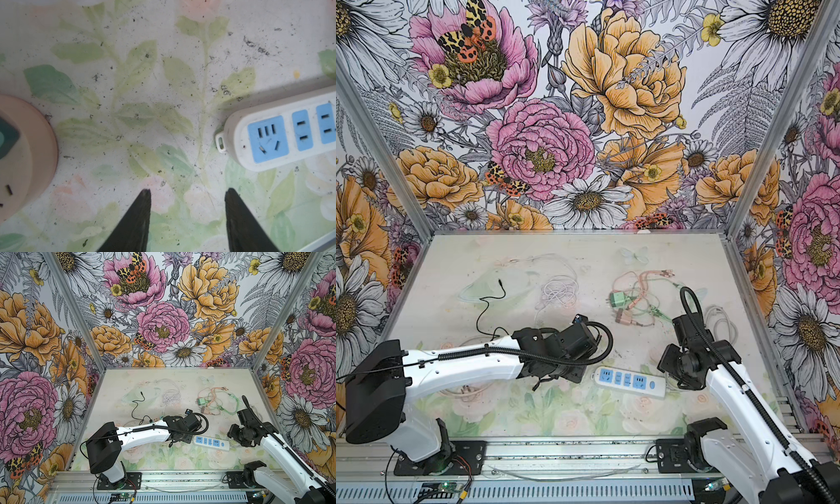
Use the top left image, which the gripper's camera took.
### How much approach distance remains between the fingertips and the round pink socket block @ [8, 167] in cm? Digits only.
3.1

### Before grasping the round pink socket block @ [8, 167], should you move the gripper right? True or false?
False.

